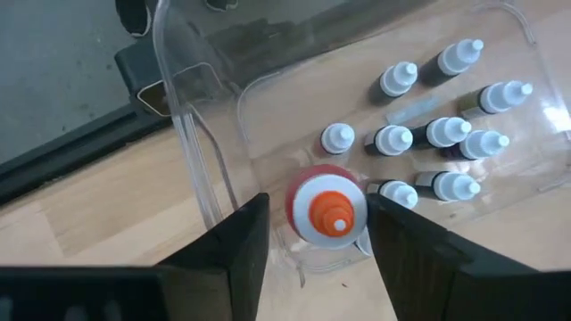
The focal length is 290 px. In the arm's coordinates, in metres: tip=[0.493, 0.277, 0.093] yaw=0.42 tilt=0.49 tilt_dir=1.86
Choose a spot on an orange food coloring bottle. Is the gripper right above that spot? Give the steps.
Orange food coloring bottle: pixel (327, 211)
Going straight down, the gripper lands at: (312, 208)
Error right in the image ≈ 0.003 m
Error up in the image ≈ -0.001 m
Image right, in the arm's axes = (cos(yaw), sin(yaw)) = (cos(0.42), sin(0.42)) = (0.913, 0.408)
Image up, in the arm's axes = (-sin(yaw), cos(yaw)) = (-0.408, 0.913)
Move = error right × image right + error up × image up = 0.003 × (0.913, 0.408) + (-0.001) × (-0.408, 0.913) = (0.003, 0.000) m
New position = tip + move = (0.493, 0.277) + (0.003, 0.000) = (0.496, 0.277) m
Length of the move = √(0.003² + 0.000²) = 0.003 m
Lined up (within 0.02 m)? 0.003 < 0.02, so yes
